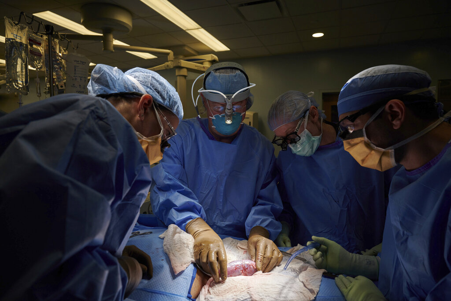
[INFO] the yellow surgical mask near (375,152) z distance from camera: 85.4 centimetres
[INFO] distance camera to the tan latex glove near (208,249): 90.3 centimetres
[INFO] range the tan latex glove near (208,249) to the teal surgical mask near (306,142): 53.0 centimetres
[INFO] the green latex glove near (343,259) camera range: 95.3 centimetres
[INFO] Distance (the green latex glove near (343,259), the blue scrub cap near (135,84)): 74.2 centimetres
